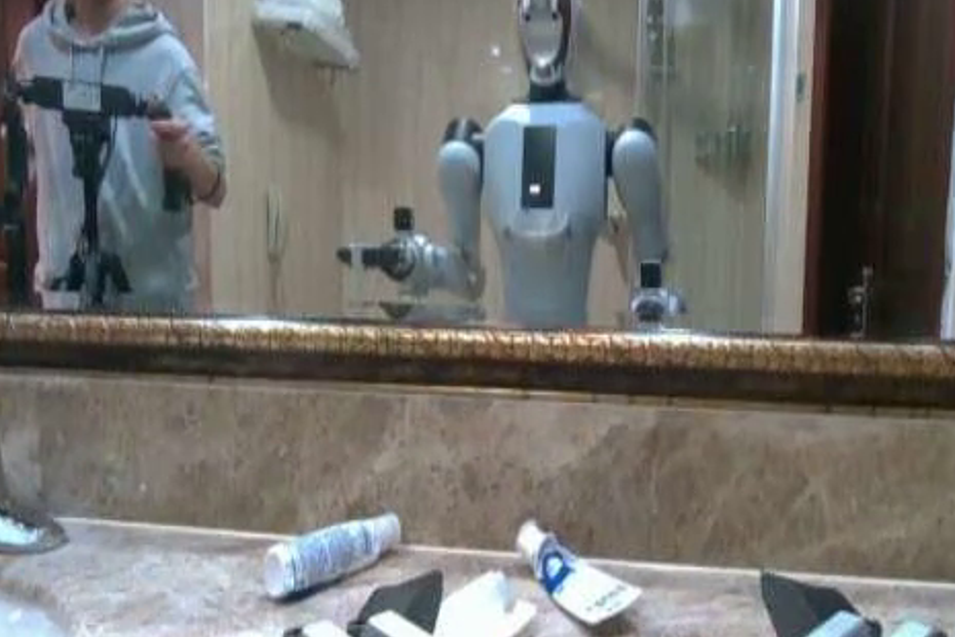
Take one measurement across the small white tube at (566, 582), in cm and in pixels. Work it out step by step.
True span ≈ 4.5 cm
Opposite edges: (554, 602), (582, 559)
Apparent span = √((582 - 554)² + (602 - 559)²) = 51 px
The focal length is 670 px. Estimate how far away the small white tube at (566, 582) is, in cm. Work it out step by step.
Depth = focal length × true span / apparent span = 670 × 4.5 / 51 = 59.1 cm
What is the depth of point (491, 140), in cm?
141.0
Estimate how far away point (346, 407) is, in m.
0.707
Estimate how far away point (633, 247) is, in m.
1.415
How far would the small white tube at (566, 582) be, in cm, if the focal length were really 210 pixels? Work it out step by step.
Depth = focal length × true span / apparent span = 210 × 4.5 / 51 = 18.5 cm
